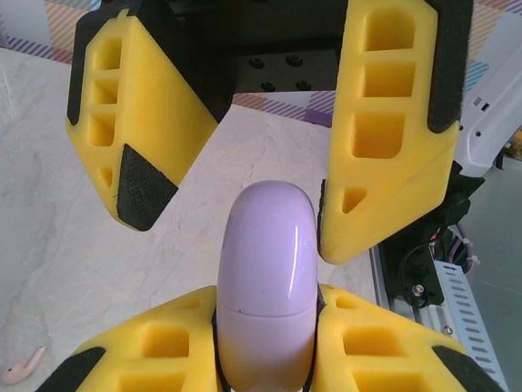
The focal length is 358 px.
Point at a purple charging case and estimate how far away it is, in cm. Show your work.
Position in the image: (263, 256)
Endpoints: (217, 283), (318, 288)
Span in the image = sqrt((318 - 217)**2 + (288 - 283)**2) = 101 px
Actual span ~ 1.9 cm
Depth = focal length * actual span / span in the image = 358 * 1.9 / 101 = 6.7 cm
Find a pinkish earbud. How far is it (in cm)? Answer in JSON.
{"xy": [24, 367], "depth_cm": 28.6}
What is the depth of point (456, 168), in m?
0.370
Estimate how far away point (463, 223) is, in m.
0.552
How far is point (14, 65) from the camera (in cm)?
60.9
